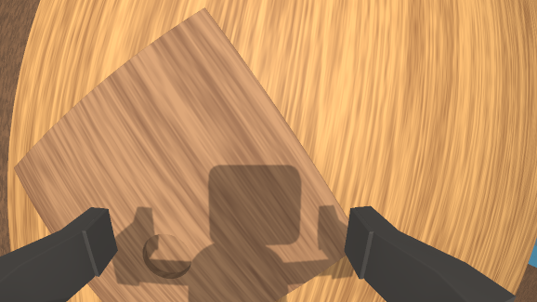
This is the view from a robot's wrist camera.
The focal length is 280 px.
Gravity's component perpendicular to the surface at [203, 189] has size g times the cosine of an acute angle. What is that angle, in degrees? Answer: 0°
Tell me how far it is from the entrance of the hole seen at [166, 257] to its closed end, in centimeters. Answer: 1.0 cm
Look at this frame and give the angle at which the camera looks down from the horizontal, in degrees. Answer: 82°
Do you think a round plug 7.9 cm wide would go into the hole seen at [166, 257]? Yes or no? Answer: no
